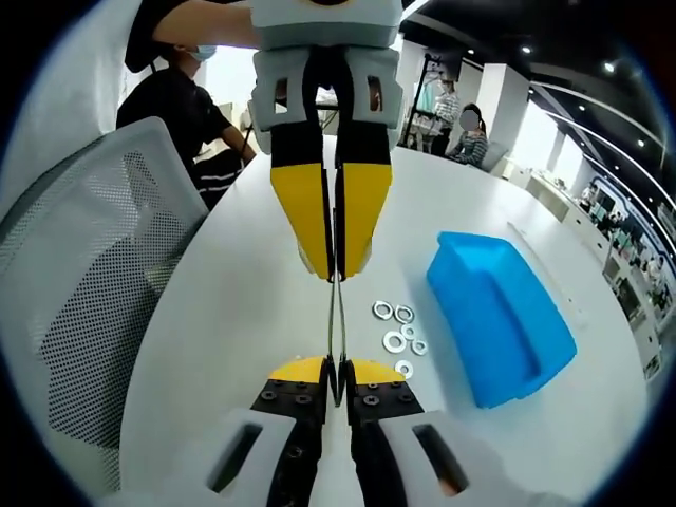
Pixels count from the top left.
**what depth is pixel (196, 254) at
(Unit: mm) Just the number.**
201

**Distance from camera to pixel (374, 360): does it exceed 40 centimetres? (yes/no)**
No

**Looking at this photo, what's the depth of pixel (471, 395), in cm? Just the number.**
13.1

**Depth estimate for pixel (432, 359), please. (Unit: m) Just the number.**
0.155

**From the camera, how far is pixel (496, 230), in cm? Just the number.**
35.2

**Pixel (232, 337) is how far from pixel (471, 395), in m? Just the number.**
0.193

